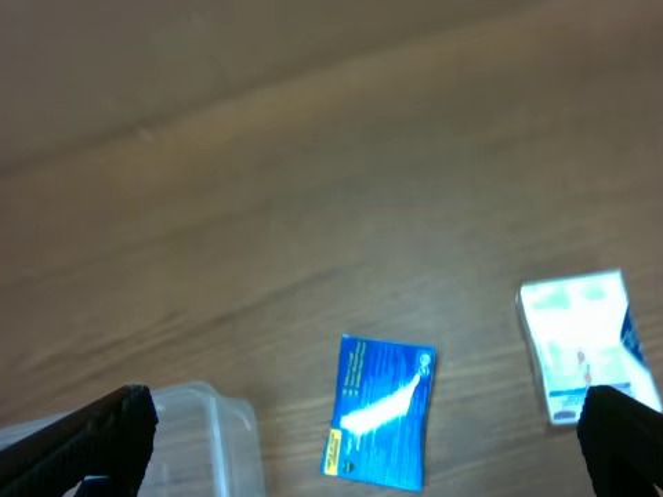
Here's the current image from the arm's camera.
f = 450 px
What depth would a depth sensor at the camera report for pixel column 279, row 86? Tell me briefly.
Looks like 55.3 cm.
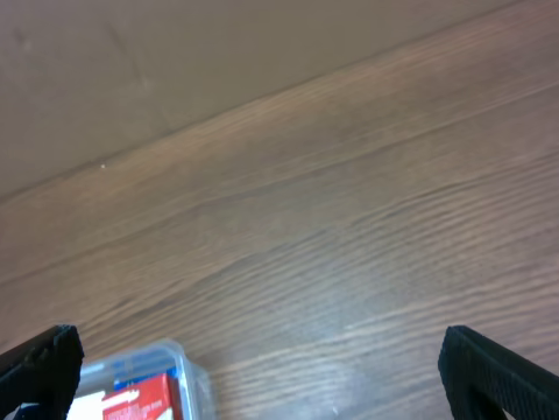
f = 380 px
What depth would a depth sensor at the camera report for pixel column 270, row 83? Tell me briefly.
Looks like 60.1 cm.
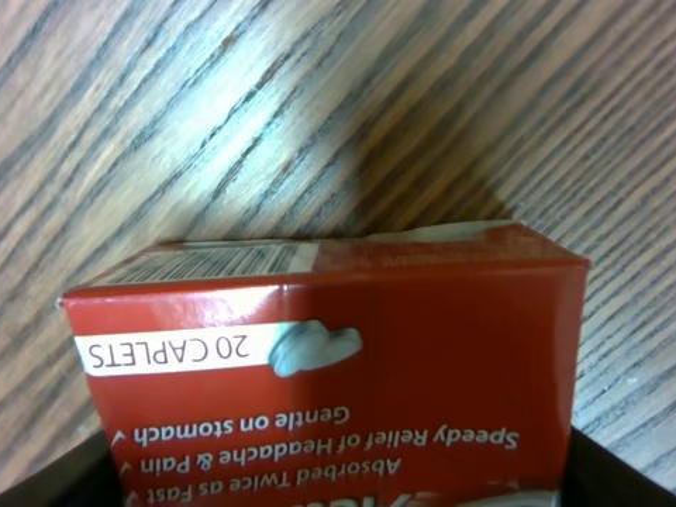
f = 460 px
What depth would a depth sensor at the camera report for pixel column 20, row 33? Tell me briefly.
Looks like 7.9 cm.
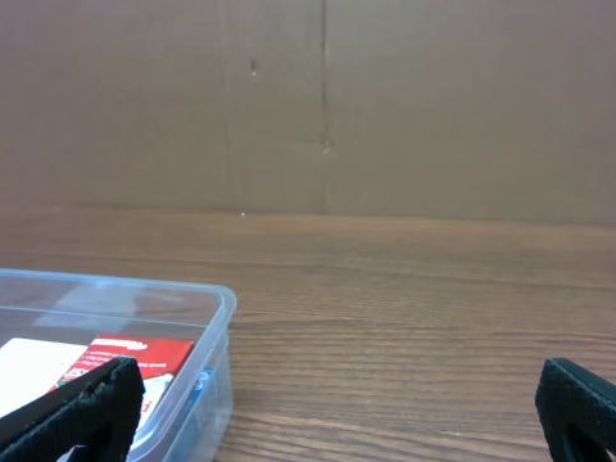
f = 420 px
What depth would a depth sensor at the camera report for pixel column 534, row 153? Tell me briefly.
Looks like 56.5 cm.
